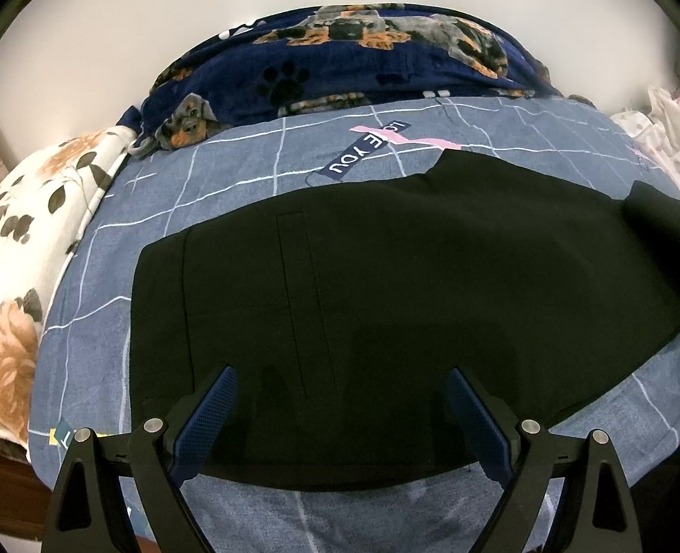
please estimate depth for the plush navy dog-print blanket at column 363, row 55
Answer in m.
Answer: 0.306m
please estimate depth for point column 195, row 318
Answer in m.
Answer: 0.145m
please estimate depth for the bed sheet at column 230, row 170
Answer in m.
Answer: 0.291m
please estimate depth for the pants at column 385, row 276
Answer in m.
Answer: 0.156m
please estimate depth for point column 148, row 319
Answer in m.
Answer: 0.143m
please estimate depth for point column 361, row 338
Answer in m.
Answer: 0.141m
